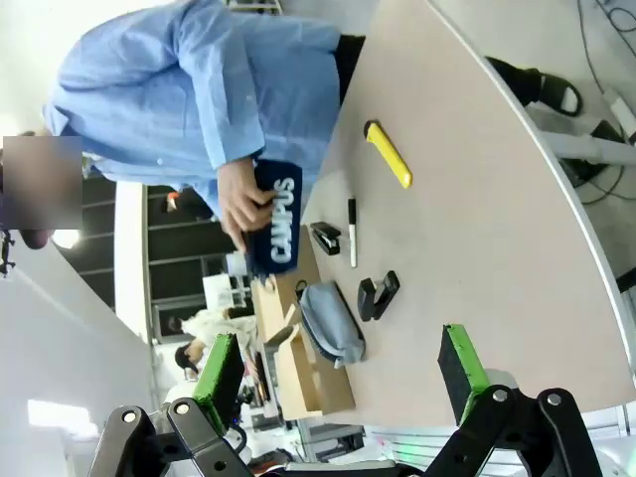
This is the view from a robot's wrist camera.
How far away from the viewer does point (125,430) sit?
80 millimetres
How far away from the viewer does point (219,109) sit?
538 millimetres
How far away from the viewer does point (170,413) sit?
93 millimetres
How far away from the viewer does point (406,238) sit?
525 millimetres
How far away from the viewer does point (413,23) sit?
409 millimetres
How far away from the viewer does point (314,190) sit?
917 millimetres
